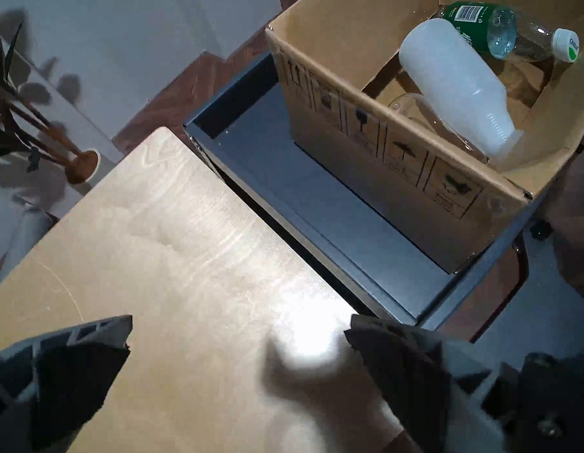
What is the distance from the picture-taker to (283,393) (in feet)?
1.183

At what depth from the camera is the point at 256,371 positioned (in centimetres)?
37.5

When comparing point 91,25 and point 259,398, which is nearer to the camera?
point 259,398

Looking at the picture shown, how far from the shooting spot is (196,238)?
1.502 feet

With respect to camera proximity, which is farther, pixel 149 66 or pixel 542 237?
pixel 149 66

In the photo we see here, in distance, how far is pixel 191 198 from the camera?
48.5 cm

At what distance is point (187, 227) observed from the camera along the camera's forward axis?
46.8 cm

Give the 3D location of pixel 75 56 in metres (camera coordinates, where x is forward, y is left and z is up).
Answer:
(1.414, 1.123, 0.910)

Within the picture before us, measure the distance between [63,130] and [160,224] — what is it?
1.440 metres

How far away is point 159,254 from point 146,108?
5.889 ft

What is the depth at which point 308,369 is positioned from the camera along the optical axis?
368mm

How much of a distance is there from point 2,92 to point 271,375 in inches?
59.95

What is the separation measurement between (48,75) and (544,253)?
7.545 feet

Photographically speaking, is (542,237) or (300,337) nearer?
(300,337)

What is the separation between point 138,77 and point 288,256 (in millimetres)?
1883

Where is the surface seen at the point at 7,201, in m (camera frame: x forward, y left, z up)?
(1.467, 1.598, 0.153)

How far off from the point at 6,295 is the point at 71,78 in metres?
1.521

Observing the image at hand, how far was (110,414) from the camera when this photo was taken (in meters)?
0.377

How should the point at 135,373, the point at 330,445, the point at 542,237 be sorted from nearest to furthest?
the point at 330,445
the point at 135,373
the point at 542,237

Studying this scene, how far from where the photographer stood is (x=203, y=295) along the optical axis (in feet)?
1.388

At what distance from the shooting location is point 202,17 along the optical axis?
1.656 m

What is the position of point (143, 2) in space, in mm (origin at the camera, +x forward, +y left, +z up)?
(1505, 787, 1236)

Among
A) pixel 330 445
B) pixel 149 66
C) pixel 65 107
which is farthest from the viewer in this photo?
pixel 149 66
